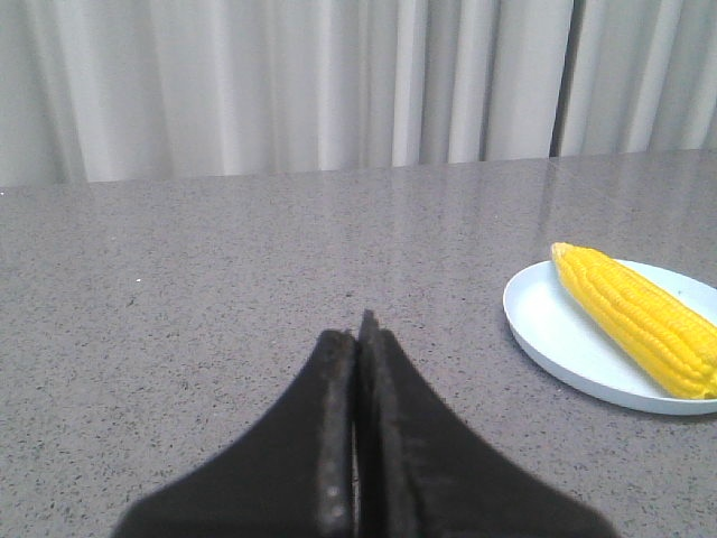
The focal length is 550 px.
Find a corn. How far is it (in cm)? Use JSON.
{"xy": [668, 339], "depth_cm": 35.2}
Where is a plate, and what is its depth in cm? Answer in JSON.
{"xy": [551, 327], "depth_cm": 42.2}
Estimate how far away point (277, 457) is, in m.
0.069
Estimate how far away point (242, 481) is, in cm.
6.4
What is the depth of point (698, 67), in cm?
82.9
